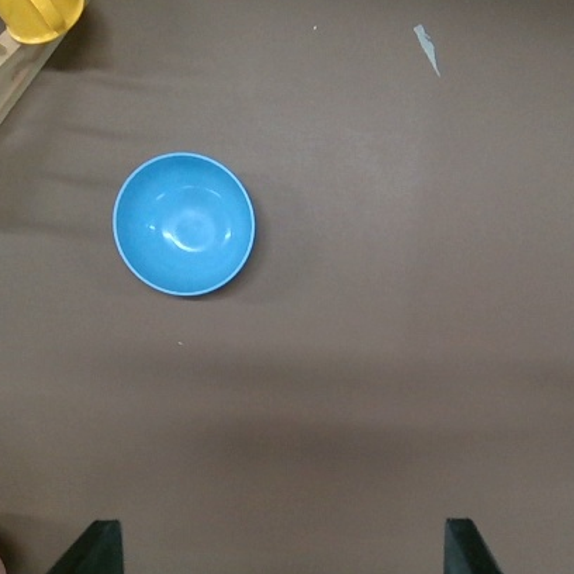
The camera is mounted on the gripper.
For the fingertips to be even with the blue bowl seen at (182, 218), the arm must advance 15.8 in.
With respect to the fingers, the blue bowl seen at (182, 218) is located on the left.
